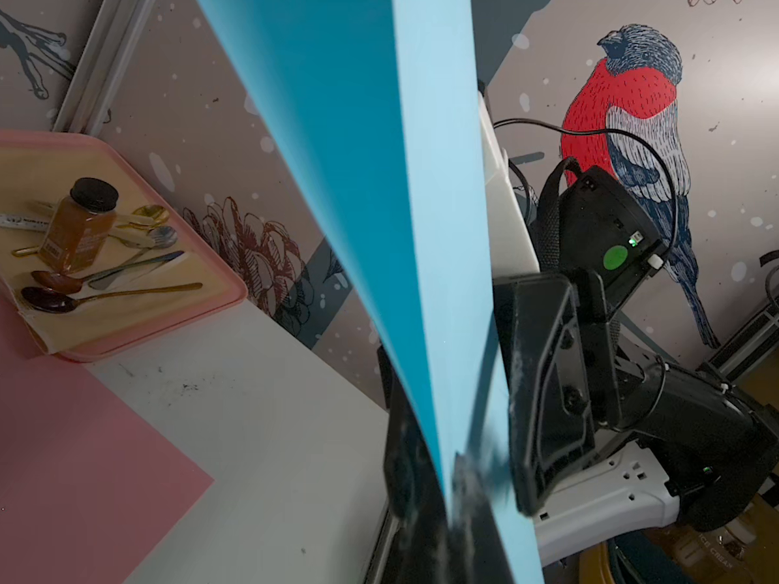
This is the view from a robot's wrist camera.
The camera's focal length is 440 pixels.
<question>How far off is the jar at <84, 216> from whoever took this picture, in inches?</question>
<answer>It's about 19.5in away.</answer>
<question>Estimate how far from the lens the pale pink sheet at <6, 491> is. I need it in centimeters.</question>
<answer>35.4cm, roughly.</answer>
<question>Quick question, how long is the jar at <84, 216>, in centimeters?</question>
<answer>About 11.2cm.</answer>
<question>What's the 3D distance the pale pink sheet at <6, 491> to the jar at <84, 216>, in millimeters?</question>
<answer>It comes to 262mm.</answer>
